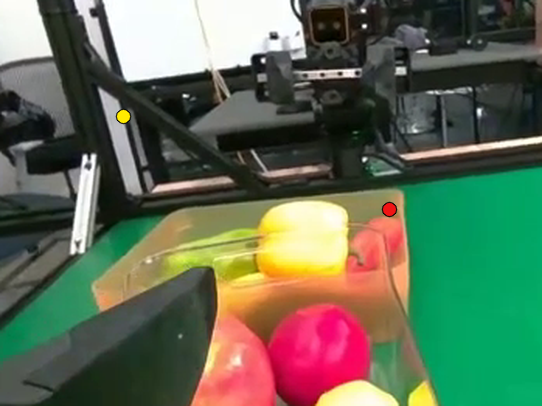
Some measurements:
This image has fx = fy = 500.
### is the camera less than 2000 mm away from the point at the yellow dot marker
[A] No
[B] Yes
A

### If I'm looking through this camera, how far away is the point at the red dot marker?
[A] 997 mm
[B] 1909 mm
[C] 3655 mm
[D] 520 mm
D

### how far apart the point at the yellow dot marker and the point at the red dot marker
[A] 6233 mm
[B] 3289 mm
B

